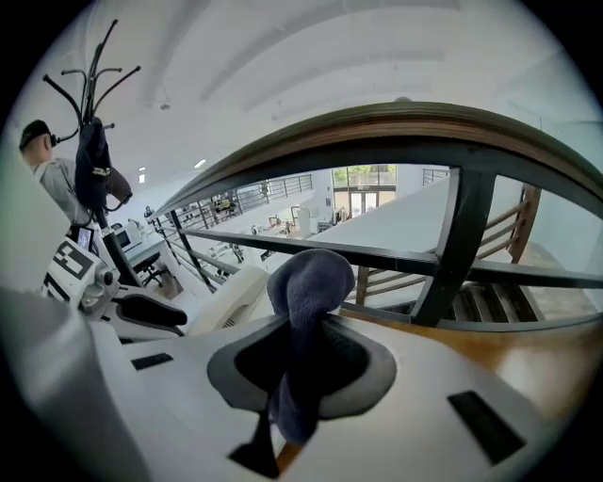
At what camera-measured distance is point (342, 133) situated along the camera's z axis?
0.137m

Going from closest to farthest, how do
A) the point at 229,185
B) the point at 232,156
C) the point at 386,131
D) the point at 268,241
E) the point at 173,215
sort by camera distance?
the point at 386,131 → the point at 232,156 → the point at 229,185 → the point at 268,241 → the point at 173,215

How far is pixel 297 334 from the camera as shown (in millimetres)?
95

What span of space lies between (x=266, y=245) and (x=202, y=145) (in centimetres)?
600.7

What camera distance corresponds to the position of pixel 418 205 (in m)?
1.233

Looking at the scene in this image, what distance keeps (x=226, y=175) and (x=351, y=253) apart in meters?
0.307

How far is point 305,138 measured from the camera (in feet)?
0.521

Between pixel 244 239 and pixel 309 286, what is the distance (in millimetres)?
384

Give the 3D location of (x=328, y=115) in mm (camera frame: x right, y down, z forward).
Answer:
(31, -156, 132)

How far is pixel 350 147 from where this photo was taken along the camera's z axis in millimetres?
148

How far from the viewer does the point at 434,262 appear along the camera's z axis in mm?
187

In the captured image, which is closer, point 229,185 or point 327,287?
point 327,287

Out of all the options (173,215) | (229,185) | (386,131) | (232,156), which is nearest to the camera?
(386,131)

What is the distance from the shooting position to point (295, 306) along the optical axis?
97 mm

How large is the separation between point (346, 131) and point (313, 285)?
16.9cm

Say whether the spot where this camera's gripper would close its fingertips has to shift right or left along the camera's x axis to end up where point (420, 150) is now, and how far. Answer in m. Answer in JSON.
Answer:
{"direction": "right", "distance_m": 0.141}

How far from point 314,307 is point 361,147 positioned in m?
0.179

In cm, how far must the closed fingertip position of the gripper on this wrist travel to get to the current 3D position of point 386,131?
20.2

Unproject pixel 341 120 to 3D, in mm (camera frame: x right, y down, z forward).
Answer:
(44, -143, 128)

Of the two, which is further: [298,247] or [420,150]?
[298,247]

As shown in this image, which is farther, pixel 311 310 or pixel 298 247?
pixel 298 247

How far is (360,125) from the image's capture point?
12.3 cm

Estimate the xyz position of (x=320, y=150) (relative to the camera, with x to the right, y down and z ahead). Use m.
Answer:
(0.024, -0.127, 0.165)

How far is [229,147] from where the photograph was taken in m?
4.608

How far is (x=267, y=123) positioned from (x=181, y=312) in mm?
7005

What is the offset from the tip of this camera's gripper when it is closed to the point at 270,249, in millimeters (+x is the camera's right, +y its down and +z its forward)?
(-77, -47, 266)
